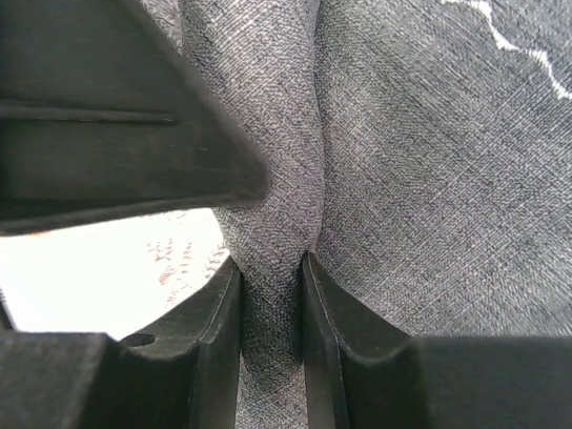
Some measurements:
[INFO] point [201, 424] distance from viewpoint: 6.3 cm
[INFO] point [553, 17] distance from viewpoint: 11.8 cm
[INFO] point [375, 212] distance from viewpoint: 15.2 cm
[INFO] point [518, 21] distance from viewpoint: 12.1 cm
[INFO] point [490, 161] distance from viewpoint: 13.2 cm
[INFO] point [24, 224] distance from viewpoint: 8.3 cm
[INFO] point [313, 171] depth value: 13.8 cm
